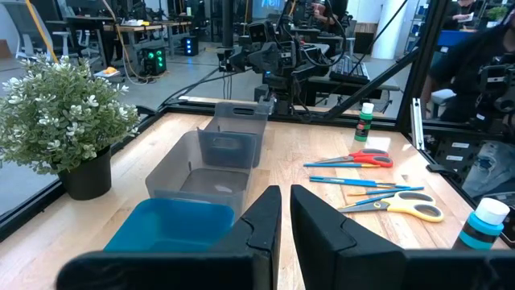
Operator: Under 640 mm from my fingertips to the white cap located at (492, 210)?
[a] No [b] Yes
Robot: b
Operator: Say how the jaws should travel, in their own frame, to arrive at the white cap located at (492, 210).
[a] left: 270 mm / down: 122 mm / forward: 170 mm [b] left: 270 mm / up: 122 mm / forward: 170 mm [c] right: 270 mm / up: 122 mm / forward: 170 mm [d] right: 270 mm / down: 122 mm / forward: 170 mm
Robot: d
